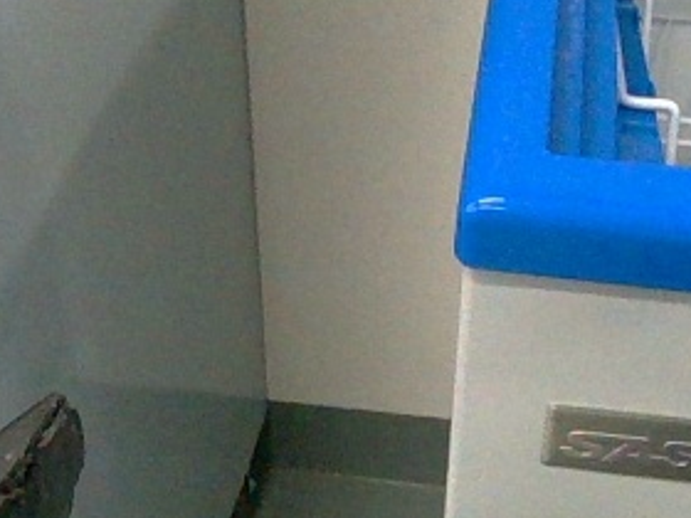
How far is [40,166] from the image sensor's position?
521 millimetres

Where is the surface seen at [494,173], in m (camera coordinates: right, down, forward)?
(0.040, -0.023, 0.262)

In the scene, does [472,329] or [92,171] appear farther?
[92,171]

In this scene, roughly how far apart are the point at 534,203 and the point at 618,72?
0.13 m

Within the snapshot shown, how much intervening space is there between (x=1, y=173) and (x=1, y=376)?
0.10 meters

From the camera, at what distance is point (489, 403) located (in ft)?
0.95

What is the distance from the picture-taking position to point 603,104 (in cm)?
32.8

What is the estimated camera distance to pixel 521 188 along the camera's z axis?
257 mm

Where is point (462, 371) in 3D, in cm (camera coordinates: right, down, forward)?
(3.4, 3.2, 28.3)

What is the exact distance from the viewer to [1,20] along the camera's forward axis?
46.5 centimetres

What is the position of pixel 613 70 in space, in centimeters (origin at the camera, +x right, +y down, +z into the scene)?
(9.7, -6.9, 35.3)

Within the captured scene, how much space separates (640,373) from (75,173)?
38.0cm

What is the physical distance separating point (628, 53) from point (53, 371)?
35.3 cm

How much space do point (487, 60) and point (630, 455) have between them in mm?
127

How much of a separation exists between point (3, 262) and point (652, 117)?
31.6 centimetres

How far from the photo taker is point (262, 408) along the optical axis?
1166 millimetres

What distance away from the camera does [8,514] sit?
0.274ft

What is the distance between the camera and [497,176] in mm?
261

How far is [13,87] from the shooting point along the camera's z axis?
0.48 metres
